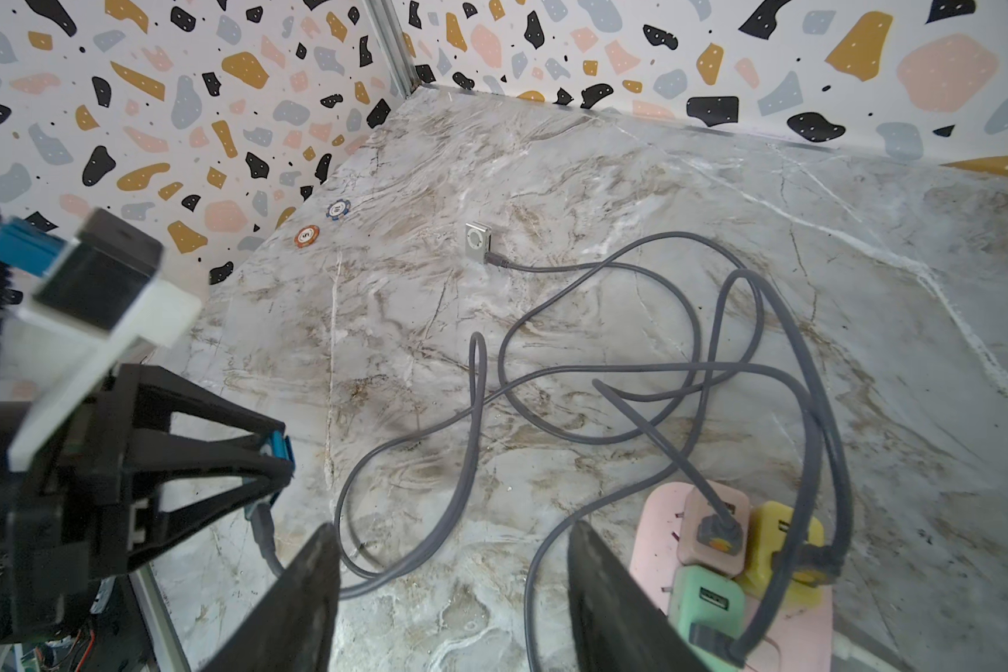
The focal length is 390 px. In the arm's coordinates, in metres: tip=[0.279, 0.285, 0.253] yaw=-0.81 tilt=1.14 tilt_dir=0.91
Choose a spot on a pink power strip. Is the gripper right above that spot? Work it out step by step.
Pink power strip: pixel (795, 648)
Spot straight below the gripper: (554, 609)
Error right in the image ≈ 0.126 m
Error up in the image ≈ -0.018 m
Image right, in the arm's axes = (cos(yaw), sin(yaw)) = (cos(-0.81), sin(-0.81)) = (0.689, -0.724)
Image up, in the arm's axes = (-sin(yaw), cos(yaw)) = (0.724, 0.689)
Move = error right * image right + error up * image up = 0.126 * (0.689, -0.724) + (-0.018) * (0.724, 0.689) = (0.074, -0.104) m
New position = tip + move = (0.279, 0.285) + (0.074, -0.104) = (0.353, 0.181) m
Length of the move = sqrt(0.074^2 + (-0.104)^2) = 0.128 m
Lined up (within 0.02 m)? 0.128 >= 0.02, so no
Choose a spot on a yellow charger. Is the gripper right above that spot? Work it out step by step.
Yellow charger: pixel (772, 517)
Spot straight below the gripper: (554, 609)
Error right in the image ≈ 0.123 m
Error up in the image ≈ 0.032 m
Image right, in the arm's axes = (cos(yaw), sin(yaw)) = (cos(-0.81), sin(-0.81)) = (0.689, -0.724)
Image up, in the arm's axes = (-sin(yaw), cos(yaw)) = (0.724, 0.689)
Move = error right * image right + error up * image up = 0.123 * (0.689, -0.724) + 0.032 * (0.724, 0.689) = (0.108, -0.067) m
New position = tip + move = (0.279, 0.285) + (0.108, -0.067) = (0.387, 0.218) m
Length of the move = sqrt(0.108^2 + (-0.067)^2) = 0.127 m
Lined up (within 0.02 m)? 0.127 >= 0.02, so no
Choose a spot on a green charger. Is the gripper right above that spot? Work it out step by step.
Green charger: pixel (709, 600)
Spot straight below the gripper: (554, 609)
Error right in the image ≈ 0.083 m
Error up in the image ≈ -0.001 m
Image right, in the arm's axes = (cos(yaw), sin(yaw)) = (cos(-0.81), sin(-0.81)) = (0.689, -0.724)
Image up, in the arm's axes = (-sin(yaw), cos(yaw)) = (0.724, 0.689)
Move = error right * image right + error up * image up = 0.083 * (0.689, -0.724) + (-0.001) * (0.724, 0.689) = (0.056, -0.061) m
New position = tip + move = (0.279, 0.285) + (0.056, -0.061) = (0.335, 0.224) m
Length of the move = sqrt(0.056^2 + (-0.061)^2) = 0.083 m
Lined up (within 0.02 m)? 0.083 >= 0.02, so no
